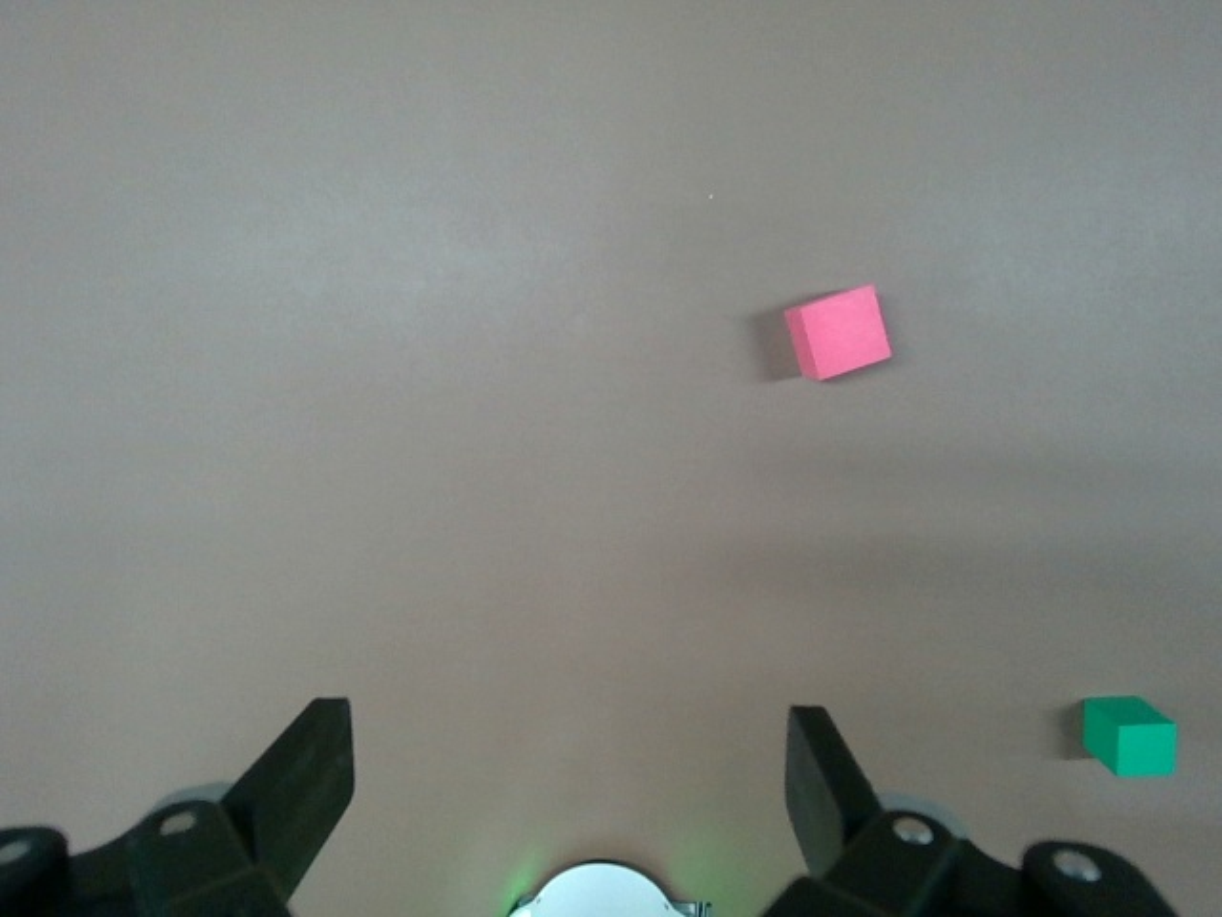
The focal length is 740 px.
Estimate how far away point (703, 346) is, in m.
0.641
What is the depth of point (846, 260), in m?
0.625
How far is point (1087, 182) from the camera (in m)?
0.609
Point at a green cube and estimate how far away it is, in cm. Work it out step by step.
Location: (1127, 734)
Opposite edges: (1129, 698), (1129, 776)
Span in pixels = 776 - 698 = 78 px
Real span ≈ 6.9 cm
Distance = focal length × real span / span in pixels = 740 × 6.9 / 78 = 65.5 cm
